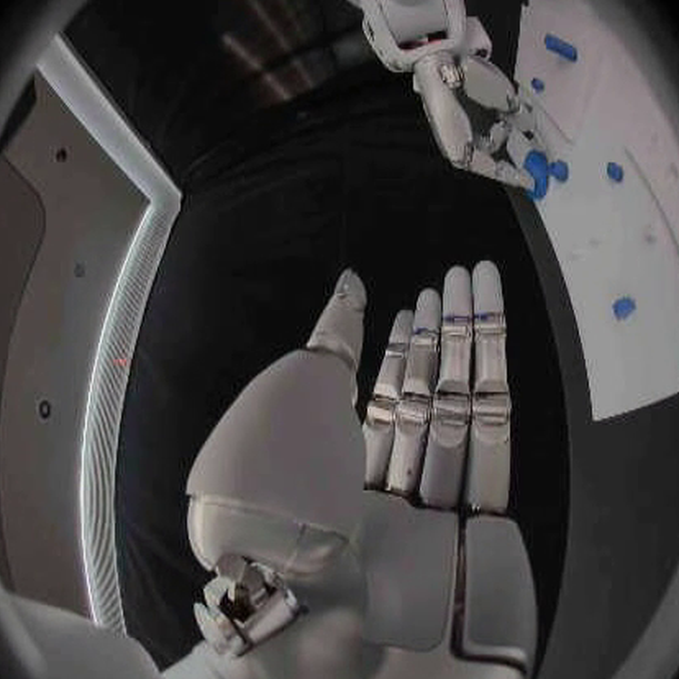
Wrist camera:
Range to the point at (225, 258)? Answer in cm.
102.2 cm, roughly.
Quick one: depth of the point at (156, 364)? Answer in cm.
Roughly 92.2 cm from the viewpoint.
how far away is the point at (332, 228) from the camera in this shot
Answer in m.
About 0.913 m.
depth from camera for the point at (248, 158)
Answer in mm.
Roughly 1347 mm from the viewpoint.
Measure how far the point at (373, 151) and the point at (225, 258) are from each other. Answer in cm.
Straight line: 89.0 cm.
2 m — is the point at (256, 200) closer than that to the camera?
yep
